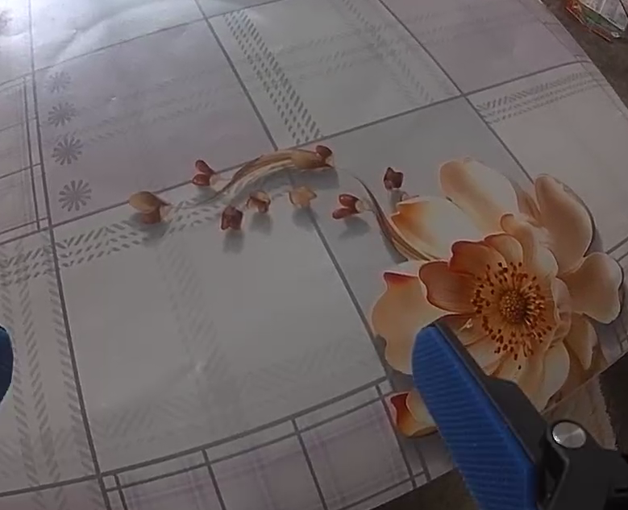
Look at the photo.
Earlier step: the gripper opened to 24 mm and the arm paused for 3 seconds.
Query: Tell me the distance between point (310, 209) and the flowered tablecloth at pixel (143, 103). (in inches)
Result: 3.6
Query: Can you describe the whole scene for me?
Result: A table is covered with a pale, shiny cloth printed with grid lines, dashed bands and a large peach and orange flower with small buds. Blue-padded gripper fingers show at the edges of the view, and no separate objects are resting on the visible part of the table. Some floor and a bit of clutter can be seen past the table's edge.
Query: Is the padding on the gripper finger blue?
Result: Yes, it's blue.
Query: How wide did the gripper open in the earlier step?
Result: 24 mm
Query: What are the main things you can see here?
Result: a patterned tablecloth and blue-and-black gripper fingers
Query: Camera distance of the flowered tablecloth at pixel (143, 103) in inches?
Result: 8.2
Query: What's the range from the camera to point (310, 209) in inches?
Result: 7.5
